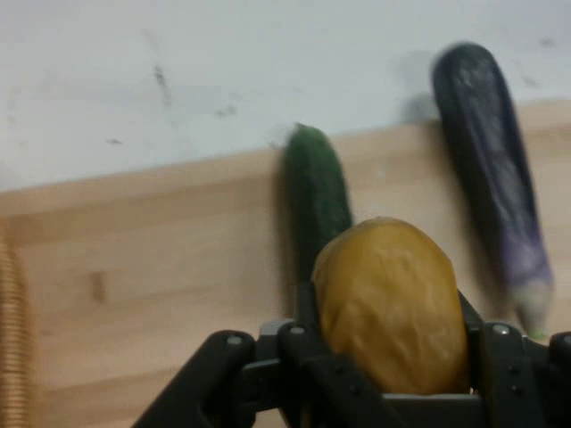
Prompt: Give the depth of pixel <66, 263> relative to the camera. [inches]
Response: Roughly 13.8 in.

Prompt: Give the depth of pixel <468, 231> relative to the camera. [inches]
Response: Roughly 13.6 in.

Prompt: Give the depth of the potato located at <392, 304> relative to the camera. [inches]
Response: Roughly 5.6 in.

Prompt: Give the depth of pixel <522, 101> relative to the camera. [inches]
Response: Roughly 15.0 in.

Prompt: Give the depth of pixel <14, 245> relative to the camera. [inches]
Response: Roughly 14.0 in.

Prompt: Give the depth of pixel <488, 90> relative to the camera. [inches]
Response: Roughly 13.3 in.

